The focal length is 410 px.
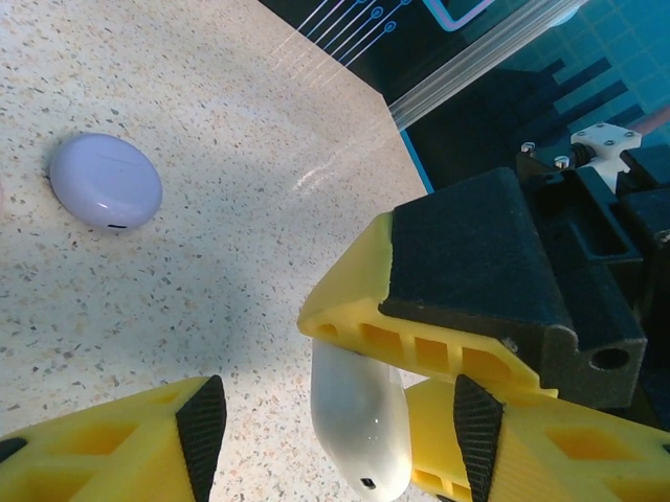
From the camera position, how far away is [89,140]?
0.186 meters

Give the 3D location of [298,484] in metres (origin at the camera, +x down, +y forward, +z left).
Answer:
(0.123, 0.213, 0.019)

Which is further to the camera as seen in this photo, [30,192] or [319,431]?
[30,192]

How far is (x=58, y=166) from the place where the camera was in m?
0.176

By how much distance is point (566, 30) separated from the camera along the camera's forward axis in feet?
2.007

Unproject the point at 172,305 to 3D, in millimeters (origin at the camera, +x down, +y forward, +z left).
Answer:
(28, 204, 82)

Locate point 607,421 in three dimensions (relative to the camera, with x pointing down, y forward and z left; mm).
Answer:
(29, 69, -47)

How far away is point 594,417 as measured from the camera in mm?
70

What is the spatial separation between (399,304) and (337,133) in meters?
0.418

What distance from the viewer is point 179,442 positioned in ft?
0.242

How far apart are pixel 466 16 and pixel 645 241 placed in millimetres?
644

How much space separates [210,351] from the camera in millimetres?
209

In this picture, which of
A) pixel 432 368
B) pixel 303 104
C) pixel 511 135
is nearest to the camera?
pixel 432 368

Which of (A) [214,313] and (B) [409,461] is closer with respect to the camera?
(B) [409,461]

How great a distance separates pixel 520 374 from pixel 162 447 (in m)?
0.067

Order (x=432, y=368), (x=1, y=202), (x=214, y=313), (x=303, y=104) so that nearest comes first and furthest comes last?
(x=432, y=368) < (x=1, y=202) < (x=214, y=313) < (x=303, y=104)

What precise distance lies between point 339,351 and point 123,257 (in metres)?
0.137

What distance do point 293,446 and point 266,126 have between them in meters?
0.259

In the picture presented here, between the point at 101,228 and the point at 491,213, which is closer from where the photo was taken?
the point at 491,213

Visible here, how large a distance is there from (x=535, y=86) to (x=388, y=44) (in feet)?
0.790

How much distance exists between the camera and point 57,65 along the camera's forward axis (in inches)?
8.49

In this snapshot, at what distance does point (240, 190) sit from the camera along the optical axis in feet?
0.945

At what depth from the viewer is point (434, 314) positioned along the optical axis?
0.270 ft
